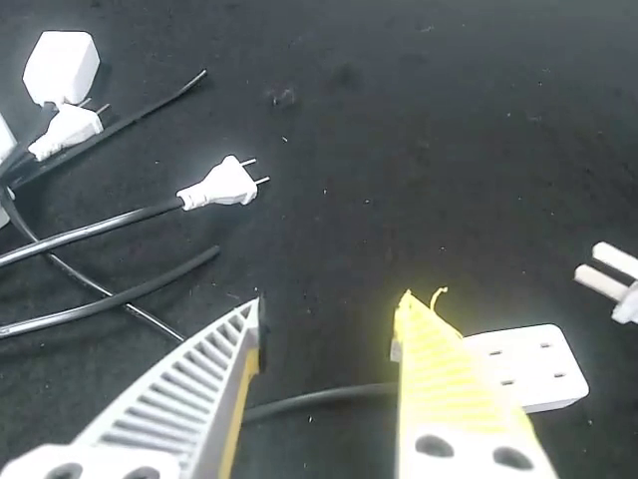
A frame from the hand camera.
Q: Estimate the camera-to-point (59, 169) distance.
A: 24.6 centimetres
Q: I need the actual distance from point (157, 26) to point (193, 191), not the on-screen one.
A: 18.2 centimetres
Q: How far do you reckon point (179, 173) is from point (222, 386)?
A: 18.0 centimetres
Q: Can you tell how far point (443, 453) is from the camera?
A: 7.4 centimetres
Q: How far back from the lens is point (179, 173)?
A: 25.0 centimetres
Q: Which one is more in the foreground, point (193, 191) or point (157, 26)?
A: Point (193, 191)
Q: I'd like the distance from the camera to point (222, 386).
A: 8.9 centimetres
